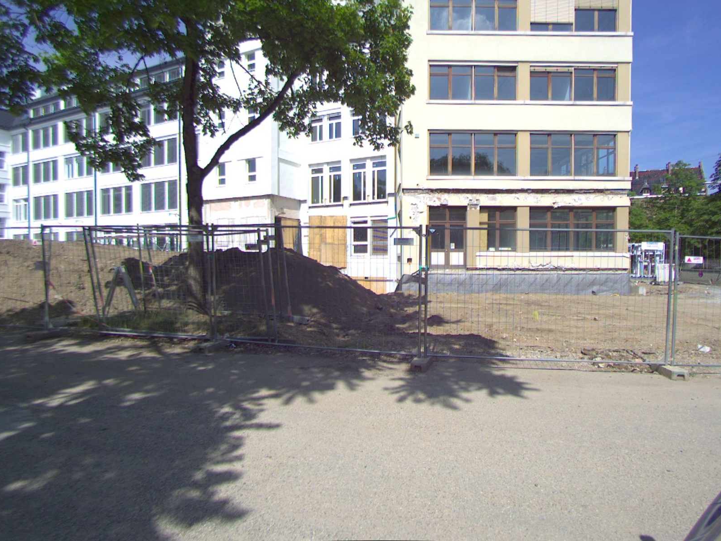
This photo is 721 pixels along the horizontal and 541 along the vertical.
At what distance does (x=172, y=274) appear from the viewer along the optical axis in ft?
42.5

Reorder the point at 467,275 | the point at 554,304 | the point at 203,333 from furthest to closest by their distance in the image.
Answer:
the point at 467,275, the point at 554,304, the point at 203,333

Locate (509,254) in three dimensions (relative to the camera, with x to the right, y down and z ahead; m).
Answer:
(8.58, -0.86, 25.22)

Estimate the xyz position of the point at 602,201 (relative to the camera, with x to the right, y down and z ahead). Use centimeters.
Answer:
(1388, -380, 2498)

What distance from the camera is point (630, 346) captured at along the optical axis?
323 inches

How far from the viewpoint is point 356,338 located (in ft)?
28.3

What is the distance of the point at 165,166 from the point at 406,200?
92.9 feet

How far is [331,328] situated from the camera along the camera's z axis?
9.75 meters

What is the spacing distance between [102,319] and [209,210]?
28050mm

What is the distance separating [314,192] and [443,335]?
30217 millimetres

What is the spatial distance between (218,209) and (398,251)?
1490cm

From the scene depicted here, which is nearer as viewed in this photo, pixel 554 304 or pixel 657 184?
pixel 554 304

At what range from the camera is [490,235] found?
1227 inches

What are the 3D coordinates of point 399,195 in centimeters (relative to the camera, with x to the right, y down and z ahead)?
(249, -452, 2781)

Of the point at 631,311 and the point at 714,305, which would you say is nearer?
the point at 631,311

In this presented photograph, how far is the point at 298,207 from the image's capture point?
117 ft

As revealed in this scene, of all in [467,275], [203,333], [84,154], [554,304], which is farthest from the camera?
[467,275]

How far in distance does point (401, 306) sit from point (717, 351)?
8.91 m

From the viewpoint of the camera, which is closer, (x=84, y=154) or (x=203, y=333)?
(x=203, y=333)

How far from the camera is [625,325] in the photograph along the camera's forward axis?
34.5 feet

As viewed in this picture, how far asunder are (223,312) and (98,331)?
226 cm

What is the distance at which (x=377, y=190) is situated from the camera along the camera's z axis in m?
40.2

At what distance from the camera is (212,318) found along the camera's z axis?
25.5ft
